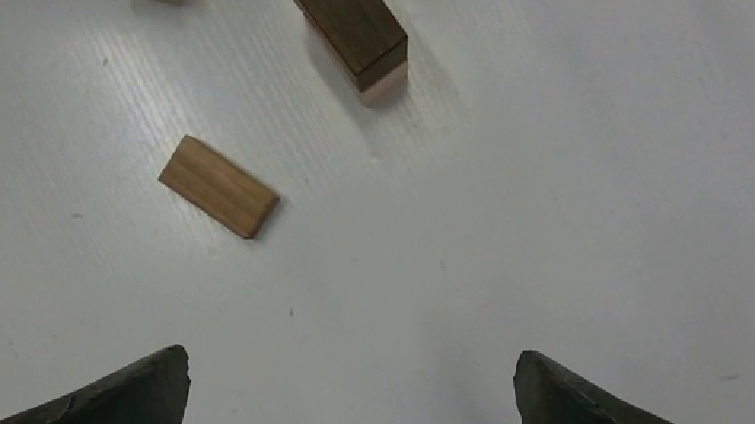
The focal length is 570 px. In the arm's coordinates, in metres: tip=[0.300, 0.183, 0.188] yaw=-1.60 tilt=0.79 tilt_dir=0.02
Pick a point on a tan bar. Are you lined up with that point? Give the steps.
Tan bar: at (219, 187)
Spot straight below the gripper: (380, 298)
Error right in the image ≈ -0.087 m
Error up in the image ≈ 0.062 m
Image right, in the arm's axes = (cos(yaw), sin(yaw)) = (cos(-1.60), sin(-1.60)) = (-0.029, -1.000)
Image up, in the arm's axes = (-sin(yaw), cos(yaw)) = (1.000, -0.029)
Move = error right · image right + error up · image up = -0.087 · (-0.029, -1.000) + 0.062 · (1.000, -0.029) = (0.065, 0.085) m
Goal = tip + move = (0.300, 0.183) + (0.065, 0.085) = (0.365, 0.268) m
Length of the move = √(0.065² + 0.085²) = 0.107 m
Lined up (within 0.02 m)? 0.107 ≥ 0.02, so no
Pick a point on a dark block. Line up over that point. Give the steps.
Dark block: at (344, 10)
Spot straight below the gripper: (380, 298)
Error right in the image ≈ -0.013 m
Error up in the image ≈ 0.136 m
Image right, in the arm's axes = (cos(yaw), sin(yaw)) = (cos(-1.60), sin(-1.60)) = (-0.029, -1.000)
Image up, in the arm's axes = (-sin(yaw), cos(yaw)) = (1.000, -0.029)
Move = error right · image right + error up · image up = -0.013 · (-0.029, -1.000) + 0.136 · (1.000, -0.029) = (0.136, 0.009) m
Goal = tip + move = (0.300, 0.183) + (0.136, 0.009) = (0.436, 0.192) m
Length of the move = √(0.136² + 0.009²) = 0.136 m
Lined up to begin with (within 0.02 m)? 0.136 ≥ 0.02, so no
